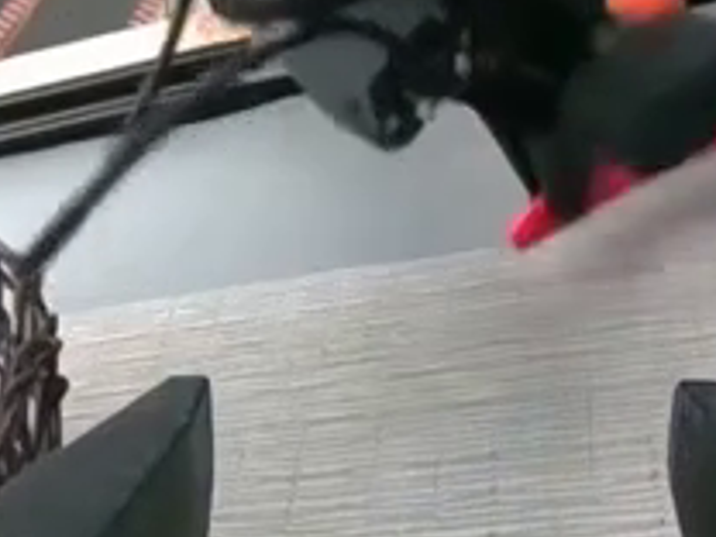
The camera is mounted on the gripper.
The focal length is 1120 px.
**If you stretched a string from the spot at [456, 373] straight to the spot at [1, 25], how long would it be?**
approximately 312.7 cm

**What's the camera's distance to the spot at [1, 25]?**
approximately 326.6 cm

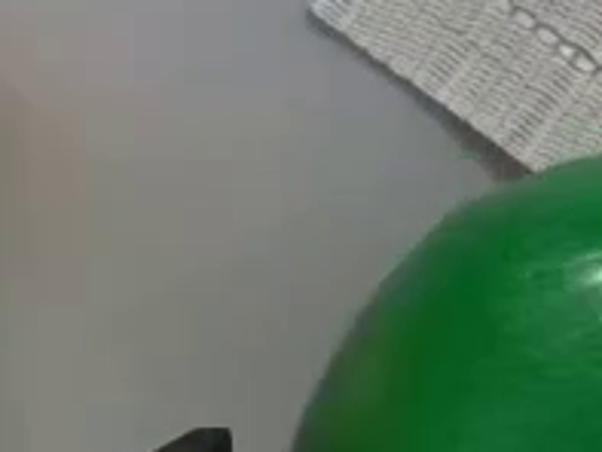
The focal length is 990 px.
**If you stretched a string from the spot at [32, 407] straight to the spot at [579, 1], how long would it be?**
approximately 11.5 cm

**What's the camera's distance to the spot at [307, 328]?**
approximately 16.6 cm

